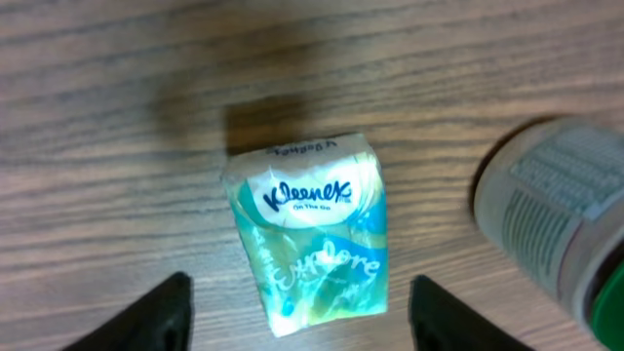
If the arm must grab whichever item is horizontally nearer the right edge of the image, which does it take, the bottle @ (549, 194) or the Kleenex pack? the bottle
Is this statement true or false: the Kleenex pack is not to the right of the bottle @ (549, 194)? true
